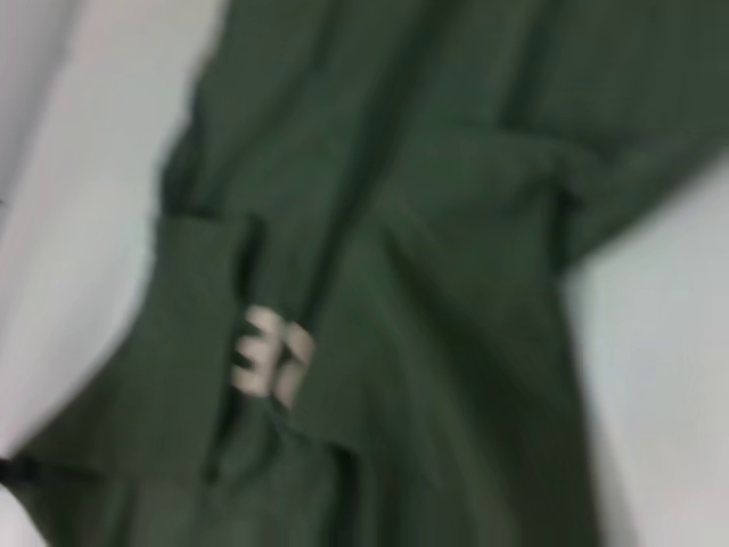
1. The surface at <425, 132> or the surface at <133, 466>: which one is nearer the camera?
the surface at <425, 132>
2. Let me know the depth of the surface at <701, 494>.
244 mm
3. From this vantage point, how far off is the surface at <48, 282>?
717 mm
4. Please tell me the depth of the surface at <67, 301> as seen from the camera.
666 mm
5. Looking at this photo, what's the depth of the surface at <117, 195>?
663 mm
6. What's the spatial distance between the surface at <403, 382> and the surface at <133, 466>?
251 mm
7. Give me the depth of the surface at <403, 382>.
340 mm
